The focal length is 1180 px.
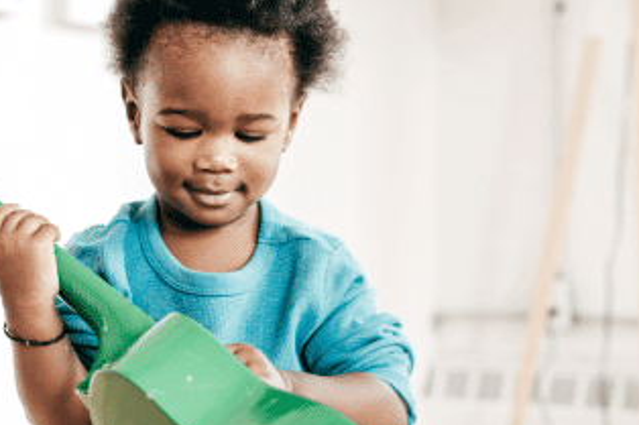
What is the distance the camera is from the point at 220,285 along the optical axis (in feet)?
2.78

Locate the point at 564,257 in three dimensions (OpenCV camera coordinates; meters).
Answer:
(0.59, 0.11, 2.86)

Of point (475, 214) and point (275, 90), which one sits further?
point (475, 214)

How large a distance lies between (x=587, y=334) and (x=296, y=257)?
2061mm

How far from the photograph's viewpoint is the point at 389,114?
277 cm

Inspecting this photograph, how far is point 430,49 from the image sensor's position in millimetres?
2960

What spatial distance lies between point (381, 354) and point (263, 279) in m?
0.10

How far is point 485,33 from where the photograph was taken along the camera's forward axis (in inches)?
116

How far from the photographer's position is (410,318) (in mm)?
2864

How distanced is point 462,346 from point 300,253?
2117 mm

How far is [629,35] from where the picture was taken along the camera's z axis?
9.22ft

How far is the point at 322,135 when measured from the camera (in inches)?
97.7

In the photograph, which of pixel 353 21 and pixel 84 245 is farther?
pixel 353 21

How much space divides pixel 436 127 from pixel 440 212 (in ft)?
0.71

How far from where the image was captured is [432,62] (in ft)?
9.74

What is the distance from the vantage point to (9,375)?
1757mm

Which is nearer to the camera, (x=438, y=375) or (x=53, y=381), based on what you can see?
(x=53, y=381)

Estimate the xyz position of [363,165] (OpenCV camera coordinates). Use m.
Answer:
(0.10, -0.10, 2.64)

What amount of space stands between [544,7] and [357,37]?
1.82ft

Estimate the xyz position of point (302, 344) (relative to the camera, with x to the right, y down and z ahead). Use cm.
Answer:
(-1, 10, 88)

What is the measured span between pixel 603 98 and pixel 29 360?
2264 millimetres
